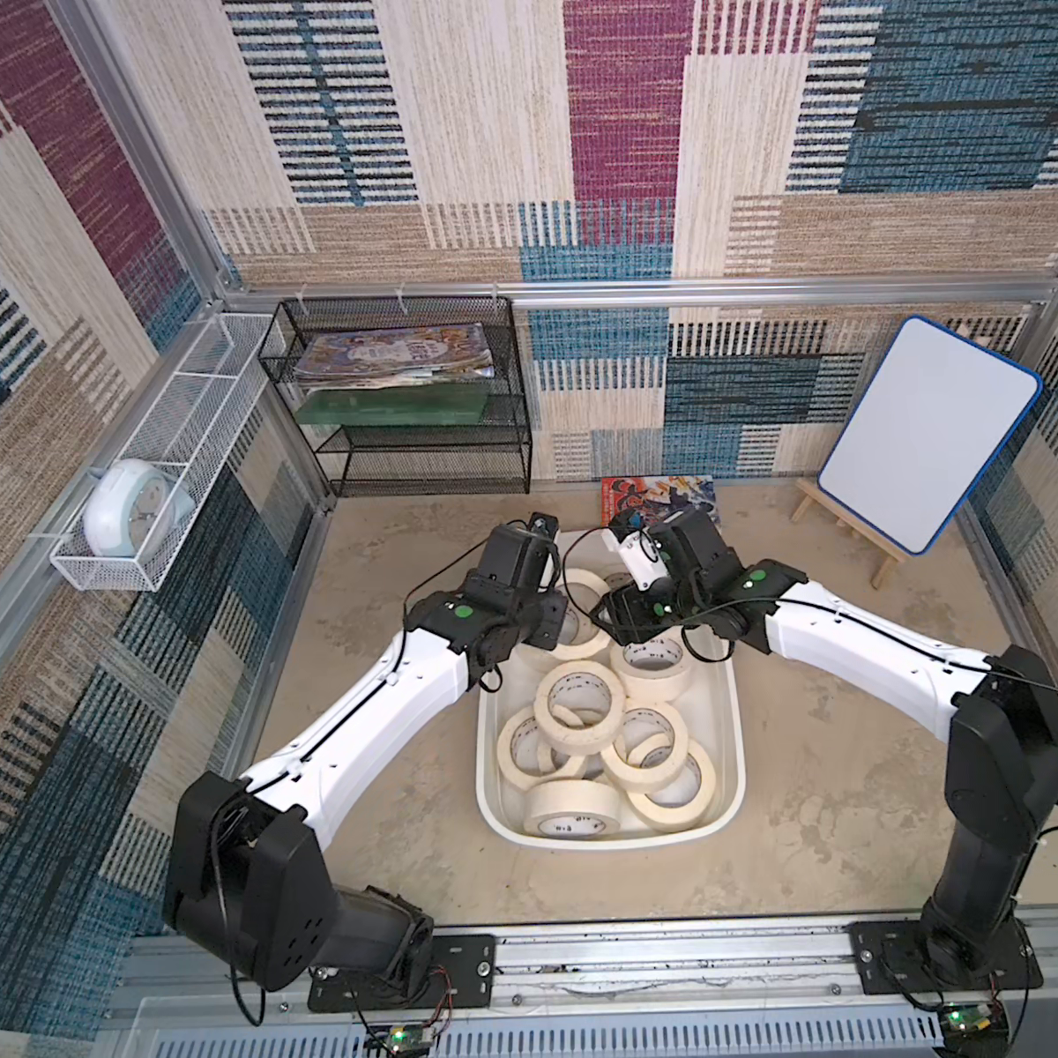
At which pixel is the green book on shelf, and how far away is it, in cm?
(436, 403), 102.9 cm
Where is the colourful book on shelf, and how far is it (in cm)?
(442, 352), 87.2 cm
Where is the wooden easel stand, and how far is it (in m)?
(831, 509), 1.092 m
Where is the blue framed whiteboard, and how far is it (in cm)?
(935, 406), 87.7 cm
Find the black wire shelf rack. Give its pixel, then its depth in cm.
(430, 389), 83.1 cm
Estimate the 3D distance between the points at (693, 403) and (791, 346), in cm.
18.3
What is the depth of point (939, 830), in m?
0.851
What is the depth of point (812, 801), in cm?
87.1
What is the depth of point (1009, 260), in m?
0.959
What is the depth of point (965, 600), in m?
1.078
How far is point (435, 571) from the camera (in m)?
0.762
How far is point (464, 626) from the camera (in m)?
0.580
